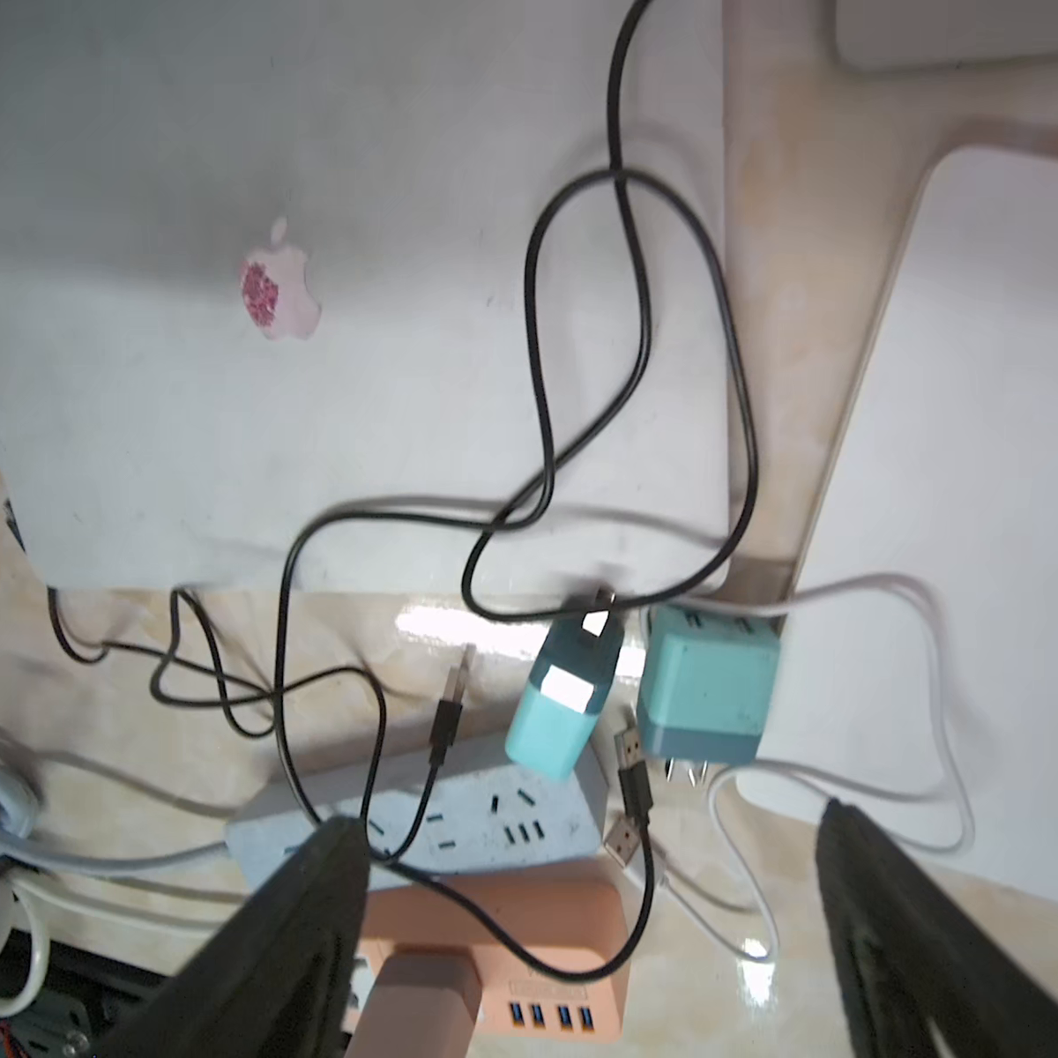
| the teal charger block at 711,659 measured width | 44 mm |
